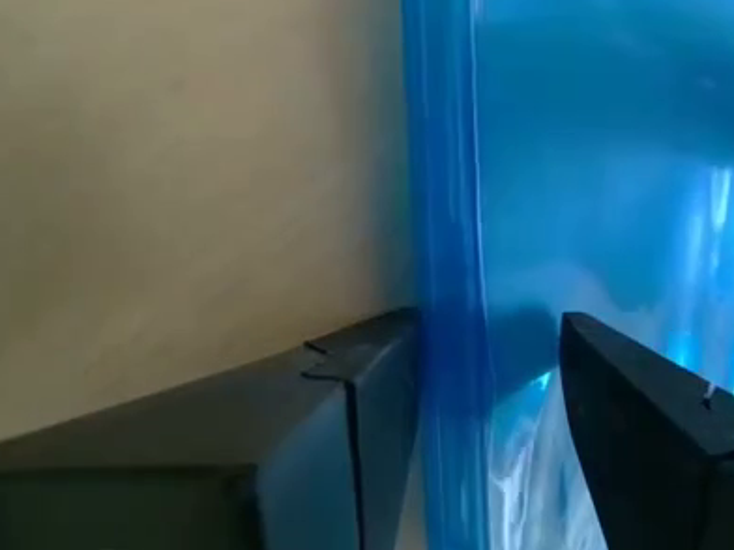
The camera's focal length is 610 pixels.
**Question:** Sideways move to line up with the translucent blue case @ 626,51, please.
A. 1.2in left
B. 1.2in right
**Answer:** B. 1.2in right

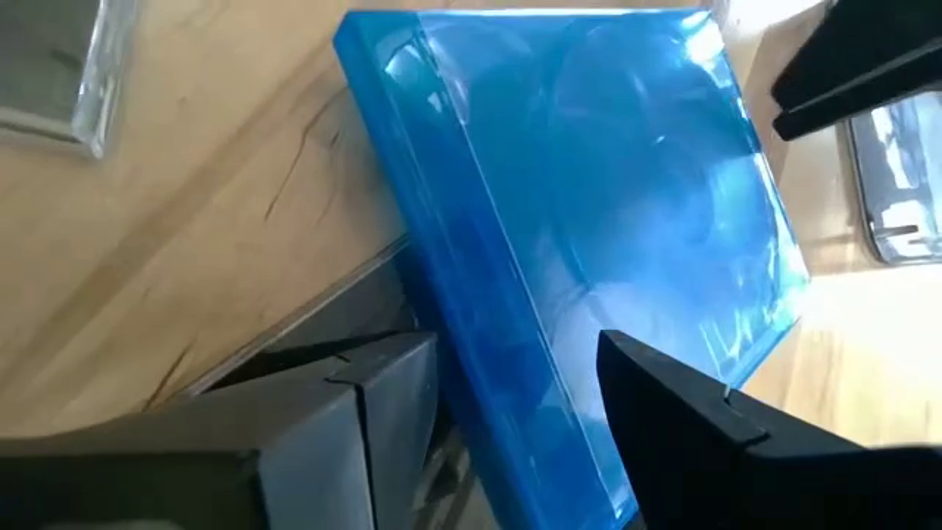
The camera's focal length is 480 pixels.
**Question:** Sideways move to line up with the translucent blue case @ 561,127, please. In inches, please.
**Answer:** 0.5in right.

